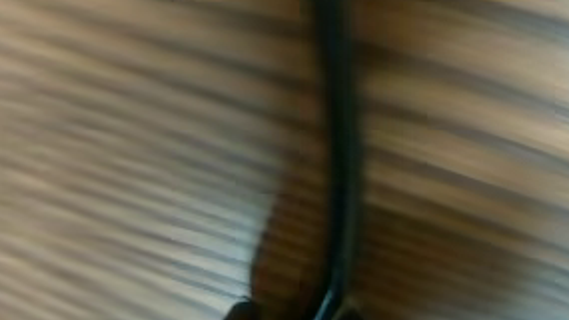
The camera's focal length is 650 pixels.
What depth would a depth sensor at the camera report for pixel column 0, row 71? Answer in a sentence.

The distance from the camera to pixel column 0, row 71 is 99 mm.

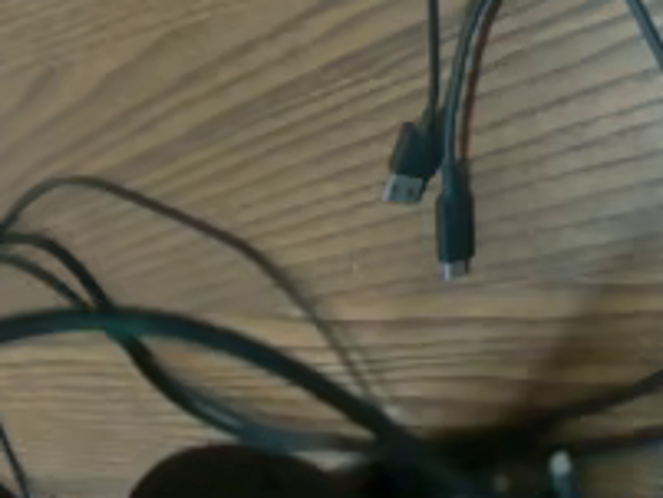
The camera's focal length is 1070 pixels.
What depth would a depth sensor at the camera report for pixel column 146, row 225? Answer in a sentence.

The distance from the camera to pixel column 146, row 225 is 485 mm.

